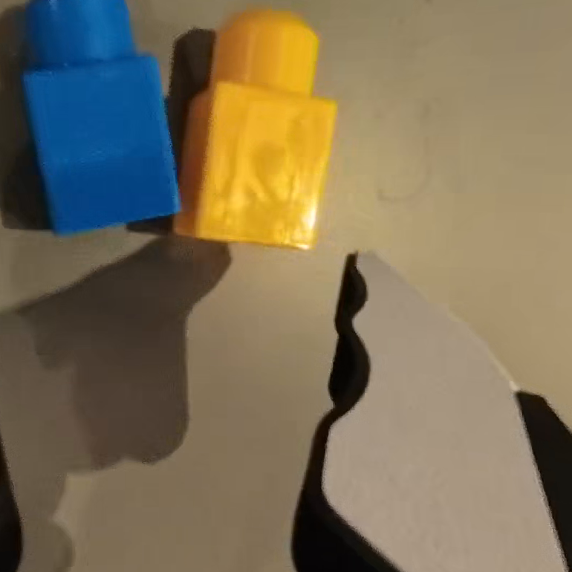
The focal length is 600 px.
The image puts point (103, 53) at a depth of 13 cm.
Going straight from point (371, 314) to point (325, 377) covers 9 cm.
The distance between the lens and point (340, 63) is 19 cm.
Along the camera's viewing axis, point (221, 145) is 14 cm out.
